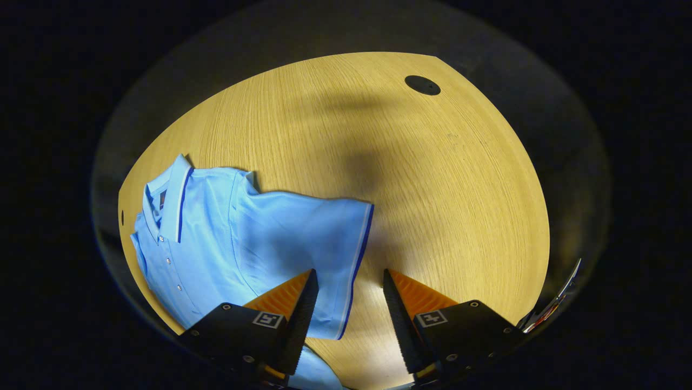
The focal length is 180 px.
[INFO] depth to the light blue polo shirt located at 226,238: 14.1 cm.
[INFO] camera range to the wooden table located at 432,179: 14.5 cm.
[INFO] pixel 332,85 depth (from camera): 17.1 cm.
[INFO] 3D dist the wooden table located at 432,179 to pixel 284,89: 21.5 cm.
[INFO] farther of pixel 362,267 and pixel 284,89: Pixel 284,89.
[INFO] camera depth of pixel 364,167: 15.1 cm.
[INFO] depth at pixel 354,114: 16.2 cm.
